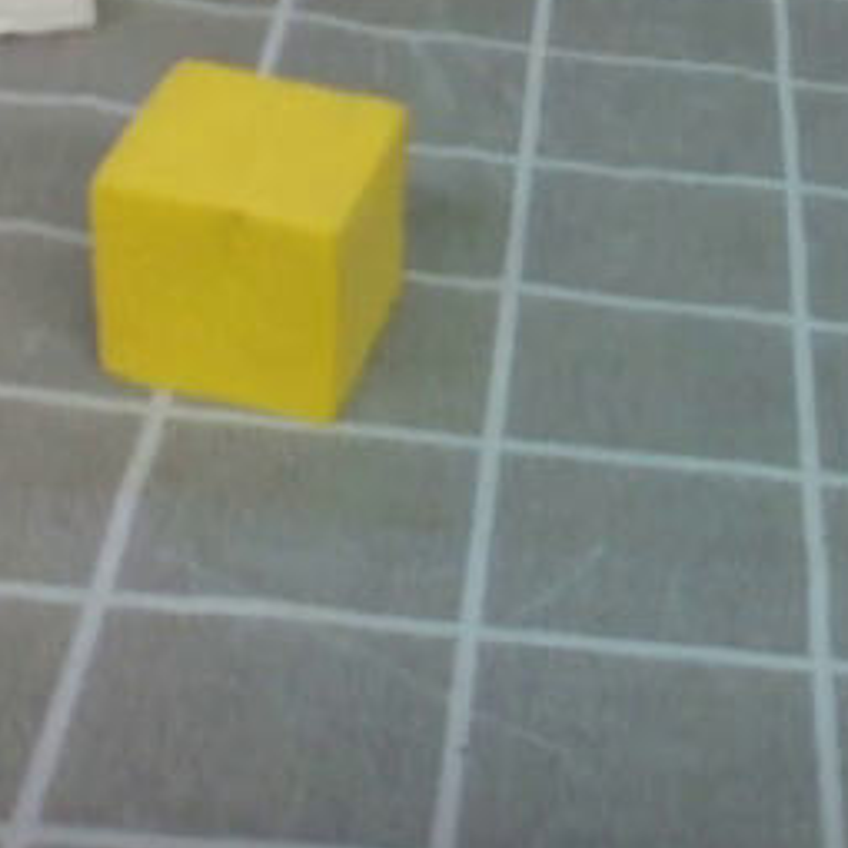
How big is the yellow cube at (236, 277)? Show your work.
Actual size: about 4.8 cm
Opposite edges: (212, 398), (278, 79)
Size in pixels = sqrt((278 - 212)^2 + (398 - 79)^2) = 326 px
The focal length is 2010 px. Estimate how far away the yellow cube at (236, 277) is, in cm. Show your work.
Depth = focal length * actual size / size in pixels = 2010 * 4.8 / 326 = 29.6 cm
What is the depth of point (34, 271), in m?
0.315
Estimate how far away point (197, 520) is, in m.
0.280
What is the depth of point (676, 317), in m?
0.332
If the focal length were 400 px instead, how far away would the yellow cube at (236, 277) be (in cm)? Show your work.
Depth = focal length * actual size / size in pixels = 400 * 4.8 / 326 = 5.9 cm
